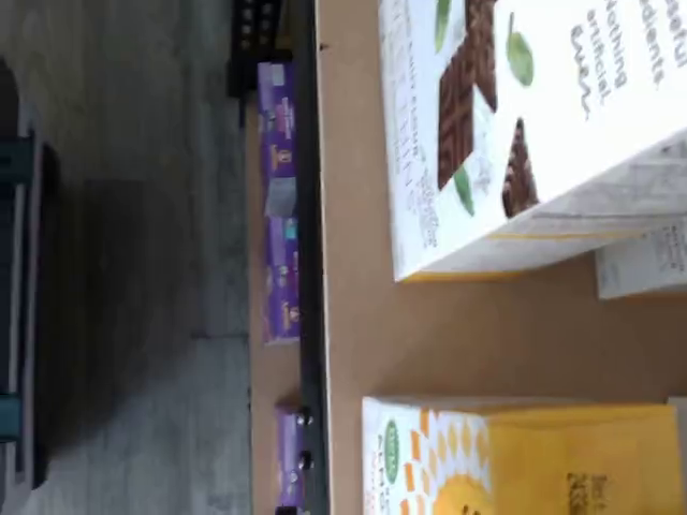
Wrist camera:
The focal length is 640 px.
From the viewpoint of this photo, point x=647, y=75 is 111mm away.
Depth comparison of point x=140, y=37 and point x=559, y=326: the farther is point x=140, y=37.
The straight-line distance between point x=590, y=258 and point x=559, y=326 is 36mm.
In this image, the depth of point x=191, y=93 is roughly 1043mm.
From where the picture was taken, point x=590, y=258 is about 296mm away.
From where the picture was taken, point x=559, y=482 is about 133mm away.
